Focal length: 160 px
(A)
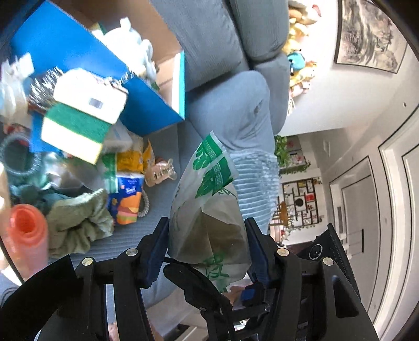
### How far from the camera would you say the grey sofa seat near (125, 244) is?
0.22 m or so.

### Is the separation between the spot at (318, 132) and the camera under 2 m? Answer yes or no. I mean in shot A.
No.

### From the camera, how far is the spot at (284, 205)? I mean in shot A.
Around 2.52 m.

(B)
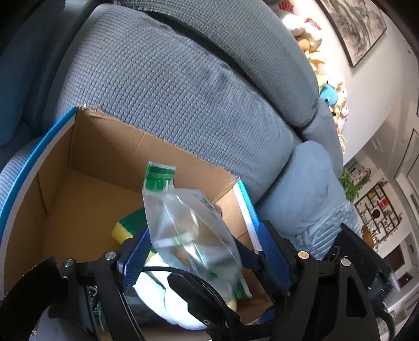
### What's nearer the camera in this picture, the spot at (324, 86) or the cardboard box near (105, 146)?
Should be the cardboard box near (105, 146).

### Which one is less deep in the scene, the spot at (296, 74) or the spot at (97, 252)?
Closer: the spot at (97, 252)

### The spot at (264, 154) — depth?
I'd say 0.33 m.

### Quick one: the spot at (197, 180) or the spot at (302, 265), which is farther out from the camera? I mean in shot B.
That's the spot at (197, 180).

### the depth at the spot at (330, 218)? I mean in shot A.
Roughly 3.24 m.

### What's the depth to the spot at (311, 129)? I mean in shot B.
Maybe 0.47 m.

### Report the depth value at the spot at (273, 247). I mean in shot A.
It's roughly 0.08 m from the lens.

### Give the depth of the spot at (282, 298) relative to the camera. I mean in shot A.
I'd estimate 0.05 m.

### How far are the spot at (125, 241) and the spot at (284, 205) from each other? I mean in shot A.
Somewhere around 2.73 m.

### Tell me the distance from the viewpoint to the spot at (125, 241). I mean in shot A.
About 0.22 m.

